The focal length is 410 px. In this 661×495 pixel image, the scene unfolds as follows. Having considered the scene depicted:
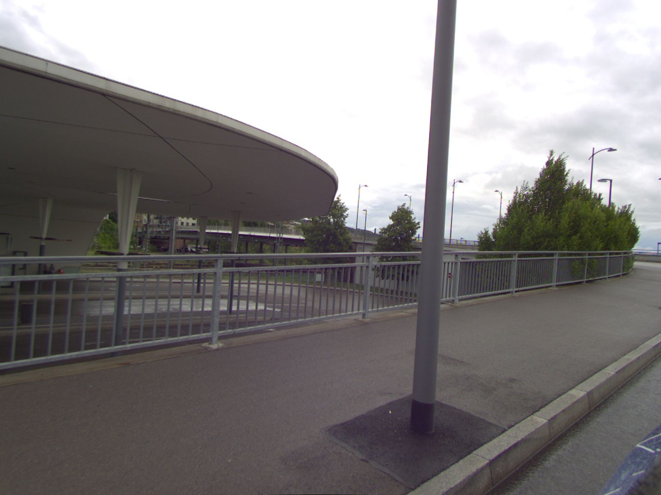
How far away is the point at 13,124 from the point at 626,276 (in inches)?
778

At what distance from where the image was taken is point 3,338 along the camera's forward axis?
17.3 metres

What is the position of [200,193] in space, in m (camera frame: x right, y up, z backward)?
(-6.09, 2.45, -19.07)

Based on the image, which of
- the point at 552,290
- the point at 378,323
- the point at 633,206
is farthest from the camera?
the point at 378,323

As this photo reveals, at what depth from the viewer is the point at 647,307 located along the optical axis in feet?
29.1

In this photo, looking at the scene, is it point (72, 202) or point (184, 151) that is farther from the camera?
point (72, 202)

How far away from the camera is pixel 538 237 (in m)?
12.7

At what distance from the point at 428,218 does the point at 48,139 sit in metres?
10.8

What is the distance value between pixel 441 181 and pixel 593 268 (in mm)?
12940

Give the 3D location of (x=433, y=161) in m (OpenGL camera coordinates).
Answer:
(0.73, 0.59, -2.90)

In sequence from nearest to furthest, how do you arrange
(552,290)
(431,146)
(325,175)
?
(431,146)
(552,290)
(325,175)

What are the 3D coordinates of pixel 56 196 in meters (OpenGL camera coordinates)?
(-18.99, 3.42, -27.89)

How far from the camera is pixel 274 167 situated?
44.4 feet

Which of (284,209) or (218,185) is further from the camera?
(284,209)

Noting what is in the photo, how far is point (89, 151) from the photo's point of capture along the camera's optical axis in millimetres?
10965

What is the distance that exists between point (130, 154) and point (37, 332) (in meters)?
12.5

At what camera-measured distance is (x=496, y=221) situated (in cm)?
1522

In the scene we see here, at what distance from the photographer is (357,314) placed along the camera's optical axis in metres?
32.3

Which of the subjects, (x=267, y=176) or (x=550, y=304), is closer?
(x=550, y=304)

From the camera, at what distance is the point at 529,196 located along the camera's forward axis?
13.8 meters

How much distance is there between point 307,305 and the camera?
113ft

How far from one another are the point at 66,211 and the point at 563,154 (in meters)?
40.5

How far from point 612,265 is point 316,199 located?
43.4ft
